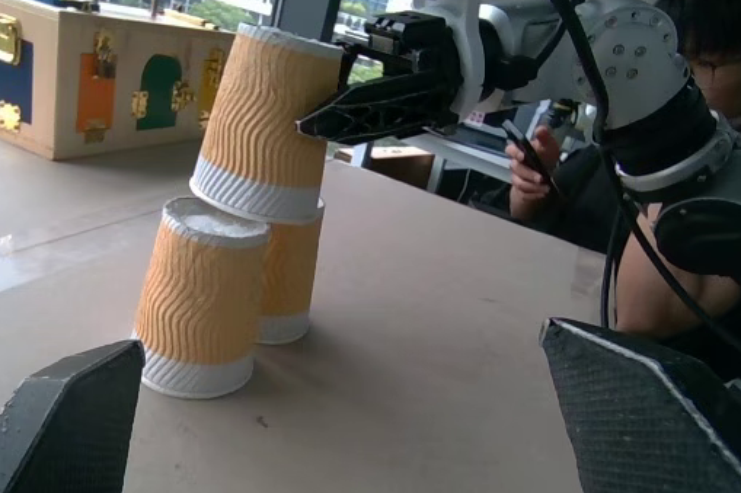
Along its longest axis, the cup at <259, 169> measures nine centimetres.
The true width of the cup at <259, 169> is six centimetres.
